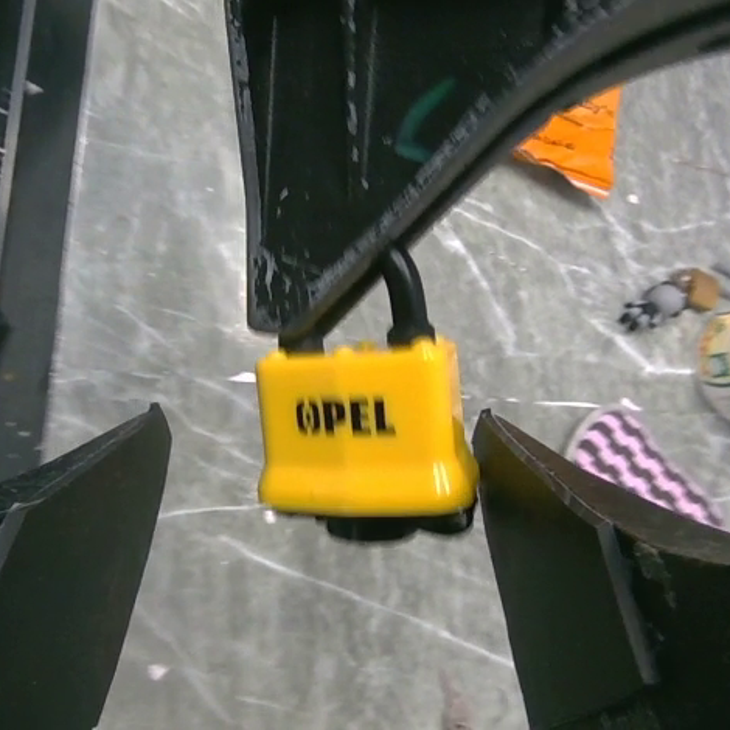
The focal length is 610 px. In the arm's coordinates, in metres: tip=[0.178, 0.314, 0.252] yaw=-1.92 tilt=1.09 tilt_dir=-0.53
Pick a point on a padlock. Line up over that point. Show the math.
Padlock: at (364, 431)
Going straight down, the gripper lands at: (317, 429)
Gap right in the picture ≈ 0.003 m
Gap up in the picture ≈ -0.002 m
Picture right, in the arm's axes = (cos(yaw), sin(yaw)) = (cos(-1.92), sin(-1.92)) = (-0.342, -0.940)
Picture up, in the arm's axes = (-sin(yaw), cos(yaw)) = (0.940, -0.342)
Move = gap right × picture right + gap up × picture up = 0.003 × (-0.342, -0.940) + (-0.002) × (0.940, -0.342) = (-0.003, -0.002) m
New position = tip + move = (0.178, 0.314) + (-0.003, -0.002) = (0.175, 0.312) m
Length of the move = √((-0.003)² + (-0.002)²) = 0.004 m
Lined up before moving (within 0.02 m)? 0.004 < 0.02, so yes
